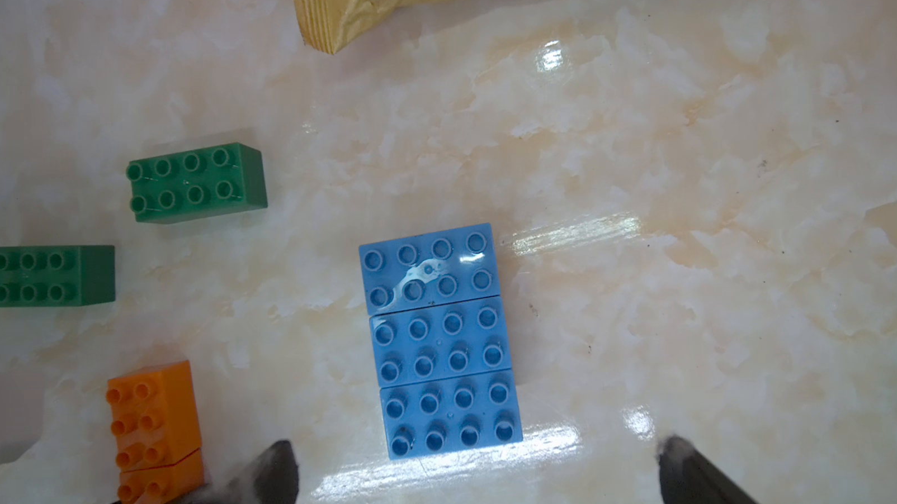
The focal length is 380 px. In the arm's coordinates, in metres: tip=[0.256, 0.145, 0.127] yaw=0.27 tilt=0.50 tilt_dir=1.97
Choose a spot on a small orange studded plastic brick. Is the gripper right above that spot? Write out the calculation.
Small orange studded plastic brick: at (149, 396)
Where the gripper would land: (485, 375)
Offset right in the picture ≈ -0.180 m
Offset up in the picture ≈ -0.019 m
Picture right, in the arm's axes = (cos(yaw), sin(yaw)) = (cos(0.27), sin(0.27)) = (0.964, 0.267)
Picture up, in the arm's axes = (-sin(yaw), cos(yaw)) = (-0.267, 0.964)
Move = offset right × picture right + offset up × picture up = -0.180 × (0.964, 0.267) + (-0.019) × (-0.267, 0.964) = (-0.168, -0.066) m
Target = tip + move = (0.256, 0.145) + (-0.168, -0.066) = (0.088, 0.079) m
Distance to move = √((-0.168)² + (-0.066)²) = 0.180 m
Lined up (within 0.02 m)? 0.180 ≥ 0.02, so no
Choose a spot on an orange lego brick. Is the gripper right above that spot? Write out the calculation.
Orange lego brick: at (149, 487)
Where the gripper would land: (485, 375)
Offset right in the picture ≈ -0.180 m
Offset up in the picture ≈ -0.064 m
Picture right, in the arm's axes = (cos(yaw), sin(yaw)) = (cos(0.27), sin(0.27)) = (0.964, 0.267)
Picture up, in the arm's axes = (-sin(yaw), cos(yaw)) = (-0.267, 0.964)
Move = offset right × picture right + offset up × picture up = -0.180 × (0.964, 0.267) + (-0.064) × (-0.267, 0.964) = (-0.156, -0.110) m
Target = tip + move = (0.256, 0.145) + (-0.156, -0.110) = (0.100, 0.035) m
Distance to move = √((-0.156)² + (-0.110)²) = 0.191 m
Lined up (within 0.02 m)? 0.191 ≥ 0.02, so no
